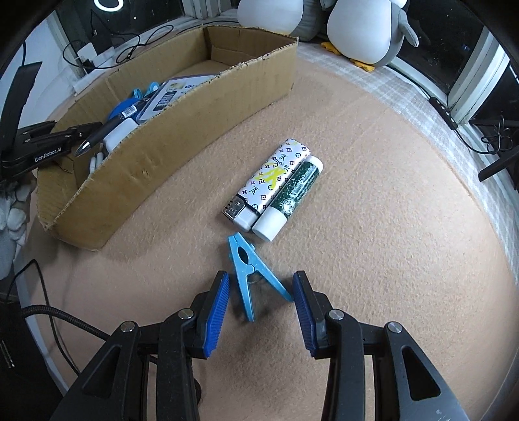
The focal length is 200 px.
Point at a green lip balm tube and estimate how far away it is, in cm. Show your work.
Location: (276, 215)
Edges: (279, 191), (298, 204)
Apparent size = sqrt((298 - 279)^2 + (204 - 191)^2) = 23 px
Real size: about 1.5 cm
Distance from the camera = focal length * real size / apparent size = 200 * 1.5 / 23 = 13.0 cm
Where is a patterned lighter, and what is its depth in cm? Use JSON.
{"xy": [258, 192], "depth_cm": 13.4}
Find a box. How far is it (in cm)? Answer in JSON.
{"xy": [253, 62], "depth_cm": 10.7}
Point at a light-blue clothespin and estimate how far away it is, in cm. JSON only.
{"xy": [246, 260], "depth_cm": 12.2}
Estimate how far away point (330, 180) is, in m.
0.148
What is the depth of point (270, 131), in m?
0.164
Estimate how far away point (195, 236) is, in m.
0.136
